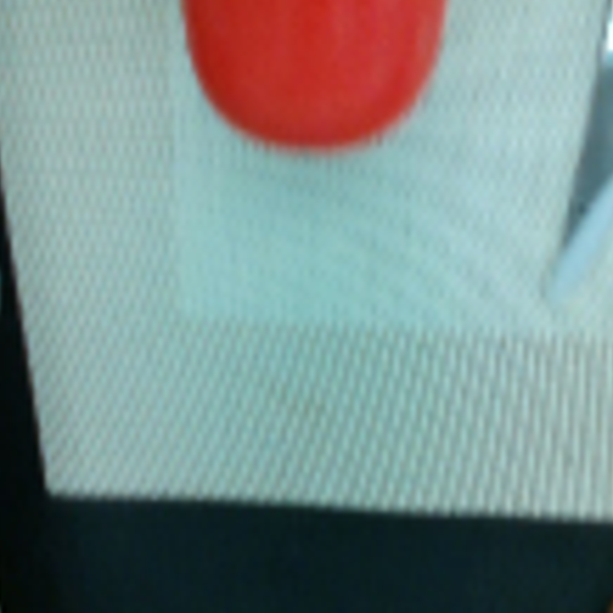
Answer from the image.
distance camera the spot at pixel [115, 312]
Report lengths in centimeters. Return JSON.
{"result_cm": 19}
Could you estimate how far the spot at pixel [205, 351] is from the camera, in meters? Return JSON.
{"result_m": 0.19}
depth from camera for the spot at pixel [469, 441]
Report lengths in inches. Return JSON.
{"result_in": 8}
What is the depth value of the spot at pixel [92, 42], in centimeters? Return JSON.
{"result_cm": 16}
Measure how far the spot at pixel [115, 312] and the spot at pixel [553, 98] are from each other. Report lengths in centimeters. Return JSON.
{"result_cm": 12}
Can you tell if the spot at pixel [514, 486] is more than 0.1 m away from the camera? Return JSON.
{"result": true}
